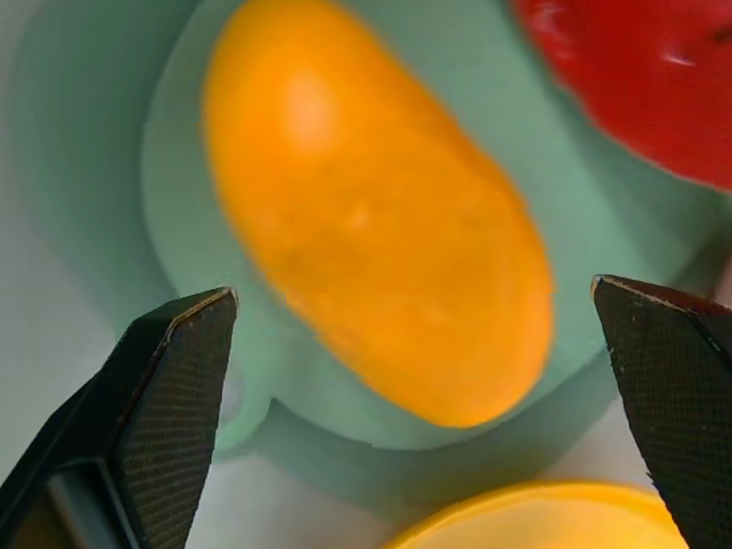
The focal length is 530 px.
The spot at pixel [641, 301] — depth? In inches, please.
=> The camera is 3.3 in from the spot at pixel [641, 301].
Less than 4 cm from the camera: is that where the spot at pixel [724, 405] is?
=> no
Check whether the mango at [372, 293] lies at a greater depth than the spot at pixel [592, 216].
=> no
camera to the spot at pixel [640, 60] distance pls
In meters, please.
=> Roughly 0.135 m.
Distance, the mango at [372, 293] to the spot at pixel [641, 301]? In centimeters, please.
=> Estimated: 5.1 cm.
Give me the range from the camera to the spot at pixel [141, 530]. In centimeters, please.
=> Roughly 6.2 cm from the viewpoint.
